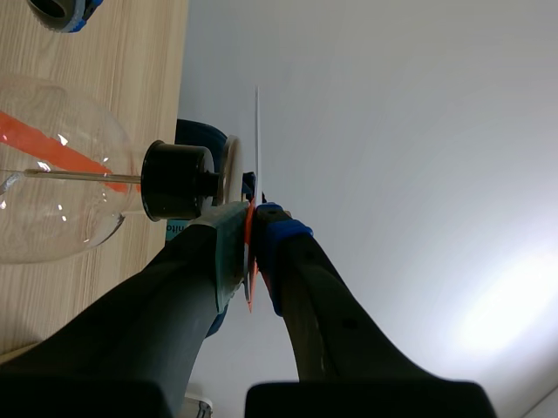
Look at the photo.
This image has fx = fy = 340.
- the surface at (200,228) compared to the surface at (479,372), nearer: The surface at (200,228).
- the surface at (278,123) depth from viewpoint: 1.0 meters.
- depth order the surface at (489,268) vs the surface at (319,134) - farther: The surface at (489,268).
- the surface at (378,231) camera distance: 1.2 meters.
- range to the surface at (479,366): 1.8 meters.
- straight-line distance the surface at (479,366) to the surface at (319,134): 1.6 meters.
